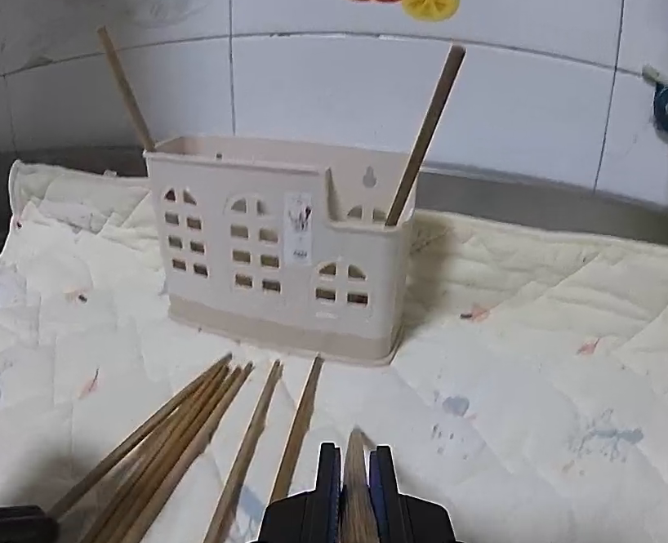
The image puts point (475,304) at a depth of 41.1 cm.
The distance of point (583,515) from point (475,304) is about 20.7 cm.
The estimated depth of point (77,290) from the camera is 45.2 cm.
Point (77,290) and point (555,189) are 44.7 cm apart.
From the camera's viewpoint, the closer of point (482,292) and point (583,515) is point (583,515).
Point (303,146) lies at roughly 36.5 cm from the camera.
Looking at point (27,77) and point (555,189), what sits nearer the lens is point (555,189).
